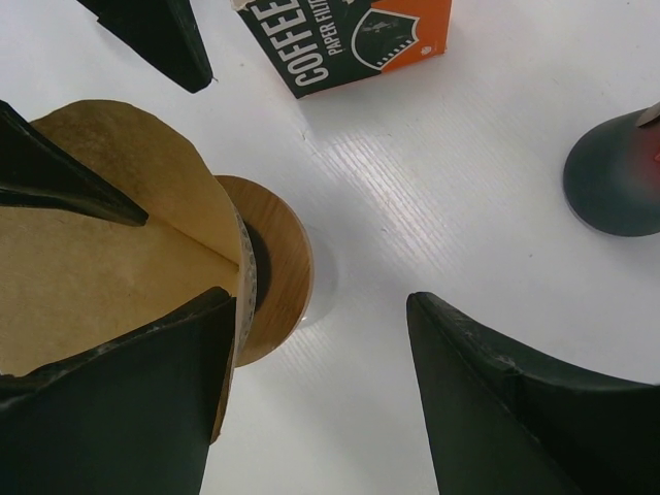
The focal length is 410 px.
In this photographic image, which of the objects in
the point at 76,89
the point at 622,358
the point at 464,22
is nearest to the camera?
the point at 622,358

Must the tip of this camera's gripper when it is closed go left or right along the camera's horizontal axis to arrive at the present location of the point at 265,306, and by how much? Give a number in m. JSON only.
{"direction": "left", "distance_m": 0.028}

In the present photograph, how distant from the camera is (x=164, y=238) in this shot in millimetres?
175

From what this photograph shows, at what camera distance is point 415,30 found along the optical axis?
29.3 centimetres

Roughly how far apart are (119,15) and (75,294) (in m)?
0.108

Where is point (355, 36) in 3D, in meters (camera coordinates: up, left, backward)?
(0.147, -0.020, -0.285)

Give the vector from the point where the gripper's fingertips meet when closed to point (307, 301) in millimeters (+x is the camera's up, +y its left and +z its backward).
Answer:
(-10, 7, -54)

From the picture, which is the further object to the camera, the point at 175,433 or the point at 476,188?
the point at 476,188

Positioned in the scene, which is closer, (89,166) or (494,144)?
(89,166)

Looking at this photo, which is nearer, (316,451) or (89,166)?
(89,166)

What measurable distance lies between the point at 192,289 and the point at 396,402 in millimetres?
215

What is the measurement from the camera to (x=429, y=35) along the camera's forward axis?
0.303 meters

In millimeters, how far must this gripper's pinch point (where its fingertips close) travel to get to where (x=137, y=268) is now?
81

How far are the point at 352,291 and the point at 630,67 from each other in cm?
27.9

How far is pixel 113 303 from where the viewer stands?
0.164 metres

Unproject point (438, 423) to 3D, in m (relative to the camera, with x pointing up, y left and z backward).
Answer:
(-0.049, -0.030, -0.110)

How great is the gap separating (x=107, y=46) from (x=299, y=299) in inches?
14.10

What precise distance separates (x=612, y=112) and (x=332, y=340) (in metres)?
0.285

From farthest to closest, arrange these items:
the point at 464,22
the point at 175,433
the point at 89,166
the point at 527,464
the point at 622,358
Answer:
1. the point at 464,22
2. the point at 622,358
3. the point at 89,166
4. the point at 175,433
5. the point at 527,464

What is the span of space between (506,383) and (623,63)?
13.93 inches

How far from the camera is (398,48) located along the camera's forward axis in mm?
313

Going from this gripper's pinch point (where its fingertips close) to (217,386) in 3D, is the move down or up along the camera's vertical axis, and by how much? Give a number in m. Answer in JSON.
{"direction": "down", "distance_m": 0.025}

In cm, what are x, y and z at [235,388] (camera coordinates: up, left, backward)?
(-12.6, 8.0, -35.2)

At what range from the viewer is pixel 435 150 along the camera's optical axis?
333 mm

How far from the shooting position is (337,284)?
341 mm

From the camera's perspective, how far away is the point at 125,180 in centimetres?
14.5

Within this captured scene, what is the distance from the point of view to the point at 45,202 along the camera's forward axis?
117 millimetres
